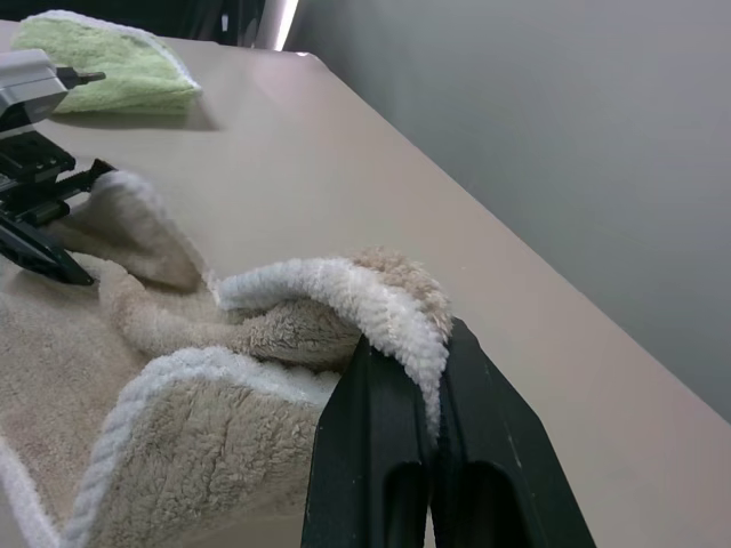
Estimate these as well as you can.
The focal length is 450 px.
pixel (70, 222) camera range (centimetres) ... 31
pixel (63, 207) observed depth (centimetres) ... 30
measured distance pixel (181, 532) to pixel (409, 384) (centimetres) ... 6
pixel (59, 303) distance from lens (centimetres) ... 28
measured depth of pixel (430, 359) (centimetres) ... 7
